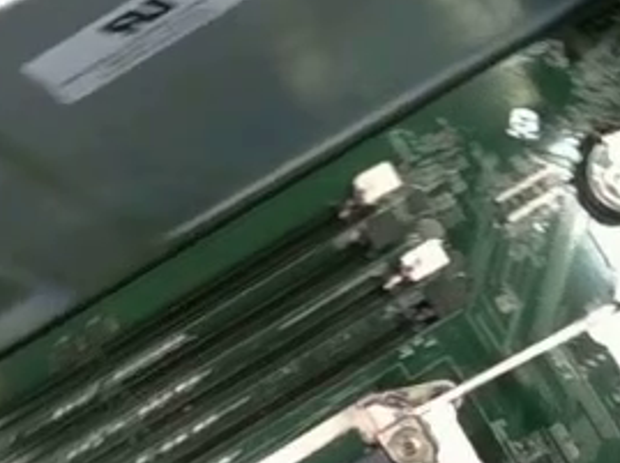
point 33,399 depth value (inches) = 8.5
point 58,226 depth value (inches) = 6.7
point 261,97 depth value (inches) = 6.6
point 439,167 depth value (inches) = 8.8
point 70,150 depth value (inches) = 5.6
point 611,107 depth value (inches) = 8.8
